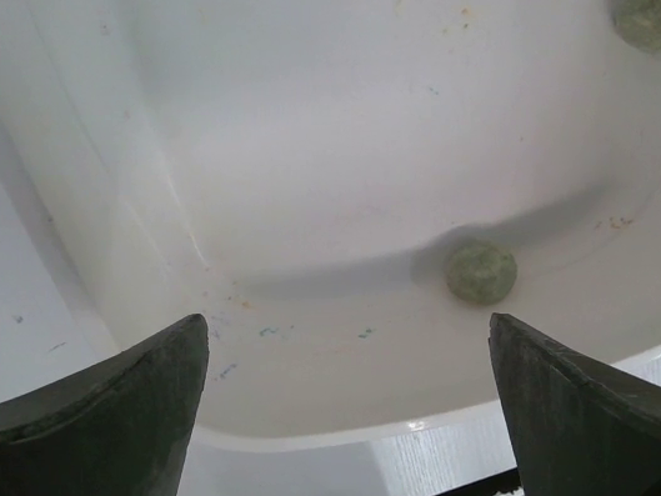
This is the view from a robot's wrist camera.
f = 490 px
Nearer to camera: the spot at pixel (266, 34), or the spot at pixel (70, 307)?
The spot at pixel (70, 307)
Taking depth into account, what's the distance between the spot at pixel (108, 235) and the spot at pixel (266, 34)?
10 cm
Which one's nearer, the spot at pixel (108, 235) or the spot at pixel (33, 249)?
The spot at pixel (108, 235)
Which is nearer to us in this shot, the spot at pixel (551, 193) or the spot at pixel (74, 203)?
The spot at pixel (74, 203)
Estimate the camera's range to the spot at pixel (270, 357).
23 cm
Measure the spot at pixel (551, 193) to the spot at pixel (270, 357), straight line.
17 cm
